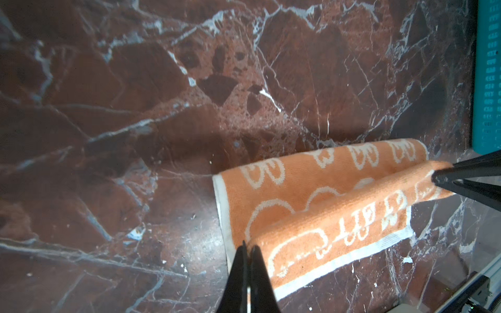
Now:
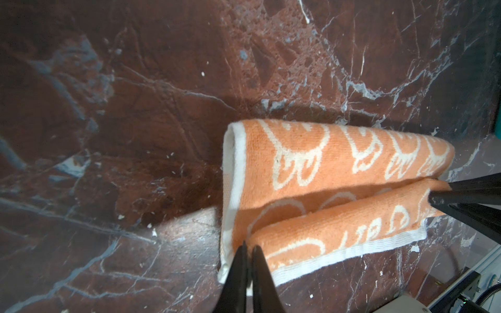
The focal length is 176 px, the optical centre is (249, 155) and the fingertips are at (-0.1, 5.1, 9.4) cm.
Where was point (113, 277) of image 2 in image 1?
[160, 303]
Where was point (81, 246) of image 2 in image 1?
[141, 283]
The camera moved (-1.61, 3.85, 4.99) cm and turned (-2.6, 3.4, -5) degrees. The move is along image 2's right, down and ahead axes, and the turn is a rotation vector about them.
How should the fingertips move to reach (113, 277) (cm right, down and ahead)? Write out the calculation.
Match in image 1: (160, 303)
Lens distortion: small
Without the rotation = (160, 303) rotated by (2.6, -3.4, 5) degrees = (138, 286)
Shift in x = 138 − 113 = 25 px
Pixels from centre = 138 − 249 = -111 px
Depth = (focal length × move right − pixels from centre × move ahead) ÷ shift = (176 × (-1.61) − (-111) × 4.99) ÷ 25 = (-283.36 − (-553.89)) ÷ 25 = 270.53 ÷ 25 = 10.8 cm
Right of the camera ≈ -8.4 cm
Down from the camera ≈ 7.0 cm
Offset = (right, down, depth) − fingertips = (-8.4, 7.0, 10.8) − (-0.1, 5.1, 9.4) = (-8.3, 1.9, 1.4) cm
Between the fingers? no
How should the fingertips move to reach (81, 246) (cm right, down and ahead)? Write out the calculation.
Match in image 1: (141, 283)
Lens distortion: small
Without the rotation = (141, 283) rotated by (2.6, -3.4, 5) degrees = (119, 266)
Shift in x = 119 − 81 = 38 px
Pixels from centre = 119 − 249 = -130 px
Depth = (focal length × move right − pixels from centre × move ahead) ÷ shift = (176 × (-1.61) − (-130) × 4.99) ÷ 38 = (-283.36 − (-648.7)) ÷ 38 = 365.34 ÷ 38 = 9.6 cm
Right of the camera ≈ -9.2 cm
Down from the camera ≈ 4.6 cm
Offset = (right, down, depth) − fingertips = (-9.2, 4.6, 9.6) − (-0.1, 5.1, 9.4) = (-9.1, -0.5, 0.2) cm
Between the fingers? no
